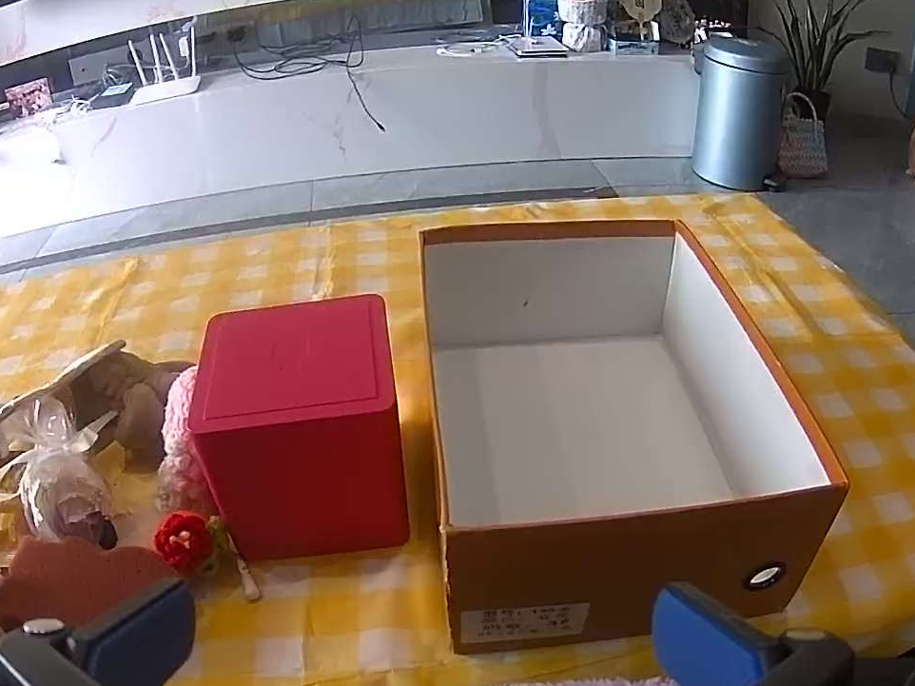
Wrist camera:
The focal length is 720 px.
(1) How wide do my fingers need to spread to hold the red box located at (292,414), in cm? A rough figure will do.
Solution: 11
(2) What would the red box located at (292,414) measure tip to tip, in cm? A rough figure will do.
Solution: 16
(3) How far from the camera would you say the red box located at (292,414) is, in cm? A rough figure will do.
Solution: 38
